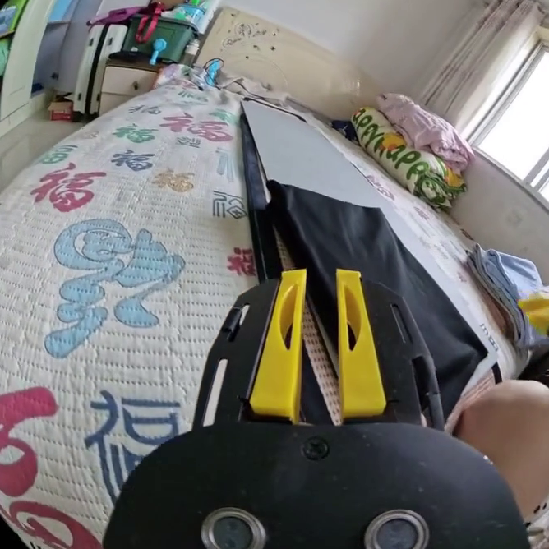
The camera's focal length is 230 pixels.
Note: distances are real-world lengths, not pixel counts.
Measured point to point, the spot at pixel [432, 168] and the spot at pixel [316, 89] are 1.92 m apart.
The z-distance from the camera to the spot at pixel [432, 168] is 1.69 m.
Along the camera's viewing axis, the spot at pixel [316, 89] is 2.45 m out.
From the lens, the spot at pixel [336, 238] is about 0.54 m away.
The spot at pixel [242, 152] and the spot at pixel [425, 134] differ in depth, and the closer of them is the spot at pixel [242, 152].
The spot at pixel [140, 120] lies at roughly 0.75 m from the camera.
